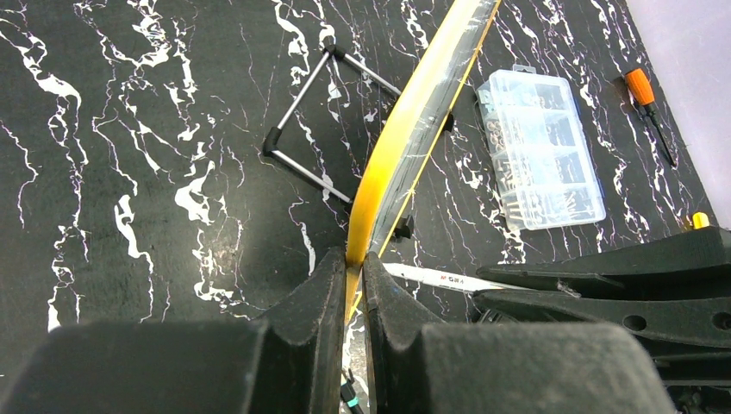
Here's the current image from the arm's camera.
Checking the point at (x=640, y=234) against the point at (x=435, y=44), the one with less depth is the point at (x=435, y=44).
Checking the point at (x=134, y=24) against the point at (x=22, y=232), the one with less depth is the point at (x=22, y=232).
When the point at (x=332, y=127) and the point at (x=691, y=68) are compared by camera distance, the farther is the point at (x=691, y=68).
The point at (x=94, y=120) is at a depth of 30.5 cm.
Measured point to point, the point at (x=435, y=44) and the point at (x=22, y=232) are 32.3 cm apart.
